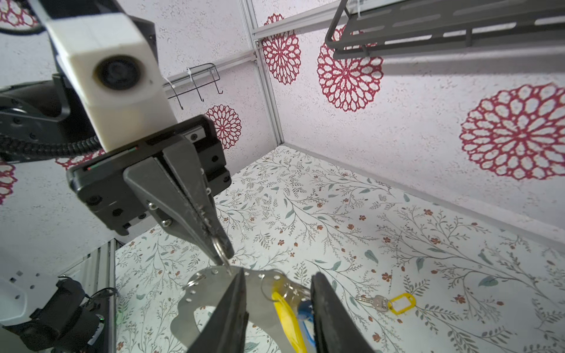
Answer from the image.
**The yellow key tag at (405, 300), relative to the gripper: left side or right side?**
Right.

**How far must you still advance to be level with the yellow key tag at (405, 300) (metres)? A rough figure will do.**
About 0.15 metres.

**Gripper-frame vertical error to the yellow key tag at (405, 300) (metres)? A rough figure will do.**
0.25 metres down.

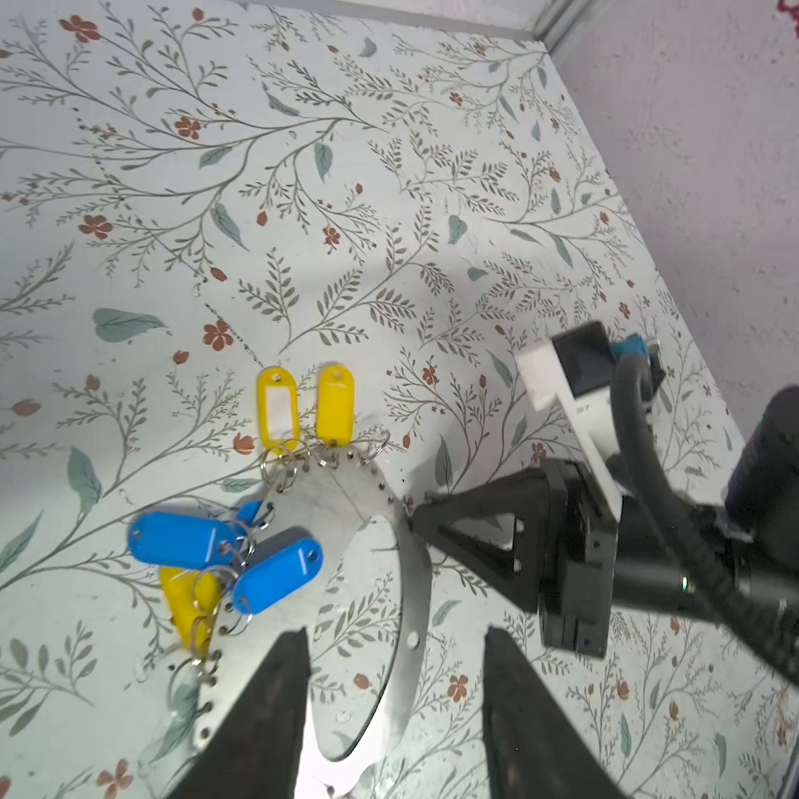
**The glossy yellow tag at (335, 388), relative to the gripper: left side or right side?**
Left.

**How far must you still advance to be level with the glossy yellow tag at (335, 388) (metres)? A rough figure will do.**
About 0.19 metres.

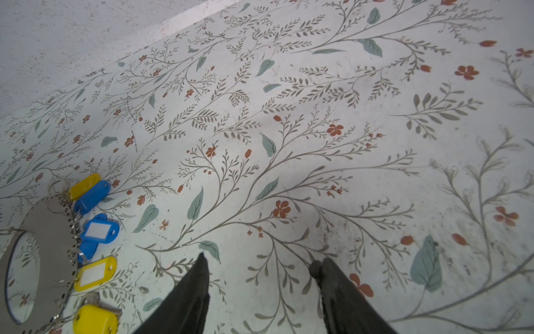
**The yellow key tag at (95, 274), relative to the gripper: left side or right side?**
Left.

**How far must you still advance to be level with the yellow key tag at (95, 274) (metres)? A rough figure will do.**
About 0.06 metres.

